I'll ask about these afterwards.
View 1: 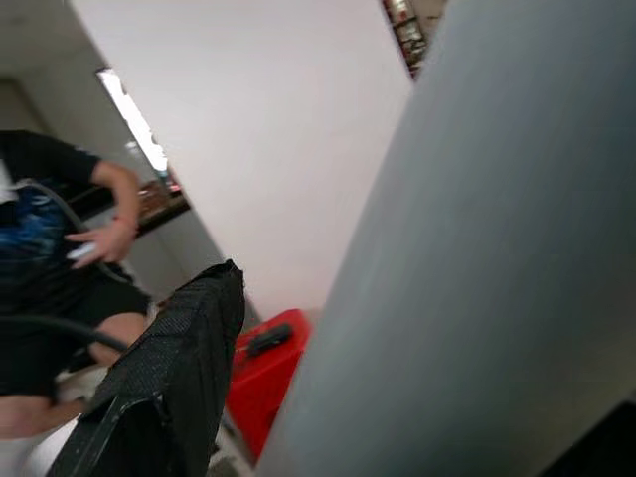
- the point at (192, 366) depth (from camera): 2.6in.
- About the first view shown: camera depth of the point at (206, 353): 2.9in.
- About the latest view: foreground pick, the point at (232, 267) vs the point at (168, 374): The point at (168, 374).
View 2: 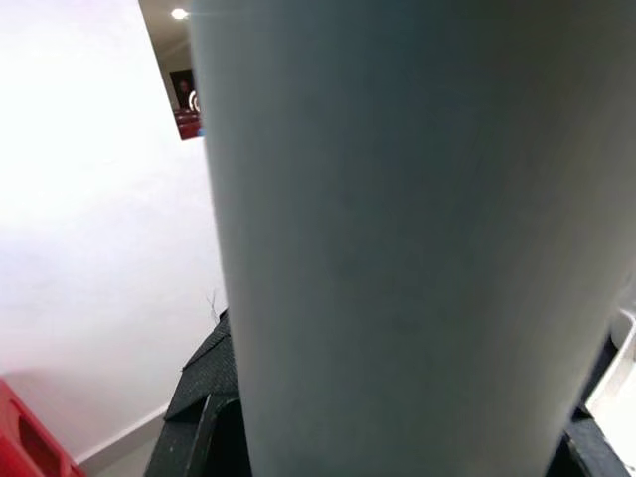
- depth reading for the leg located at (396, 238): 1.6in.
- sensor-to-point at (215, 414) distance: 2.5in.
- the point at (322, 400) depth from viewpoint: 2.1in.
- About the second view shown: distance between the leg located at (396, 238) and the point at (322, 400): 1.0in.
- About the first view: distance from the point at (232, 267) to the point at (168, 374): 1.6in.
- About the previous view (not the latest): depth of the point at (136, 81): 38.6in.
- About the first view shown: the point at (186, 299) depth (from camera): 3.2in.
